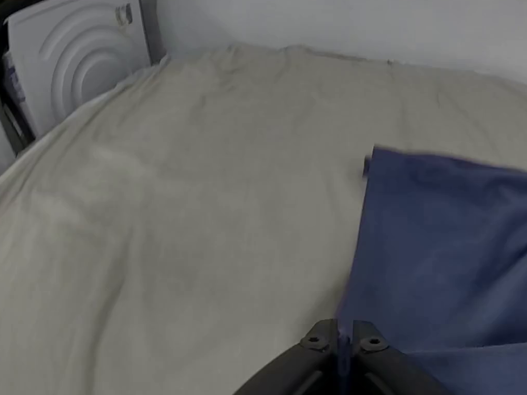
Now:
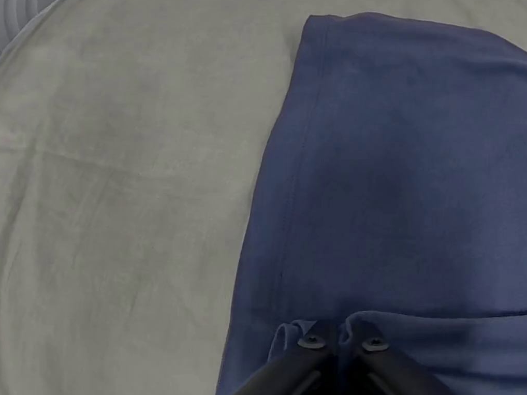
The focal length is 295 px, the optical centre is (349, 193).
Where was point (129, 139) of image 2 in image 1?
[227, 264]
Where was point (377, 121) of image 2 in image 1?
[394, 265]
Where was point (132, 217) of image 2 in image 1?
[239, 318]
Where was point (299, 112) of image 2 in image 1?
[347, 259]
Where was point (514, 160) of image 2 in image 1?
[477, 284]
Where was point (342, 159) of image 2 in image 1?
[375, 289]
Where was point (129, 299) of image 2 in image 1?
[242, 369]
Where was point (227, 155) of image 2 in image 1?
[304, 284]
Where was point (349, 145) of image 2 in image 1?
[378, 281]
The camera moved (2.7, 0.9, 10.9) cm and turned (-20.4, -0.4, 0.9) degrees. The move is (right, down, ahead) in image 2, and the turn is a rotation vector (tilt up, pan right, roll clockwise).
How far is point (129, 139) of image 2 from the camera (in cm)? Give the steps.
In image 1: (227, 264)
Lens distortion: too large to triangulate
Estimated depth ≈ 14.8 cm
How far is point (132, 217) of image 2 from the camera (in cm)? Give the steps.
In image 1: (239, 318)
Lens distortion: too large to triangulate
Estimated depth ≈ 12.6 cm
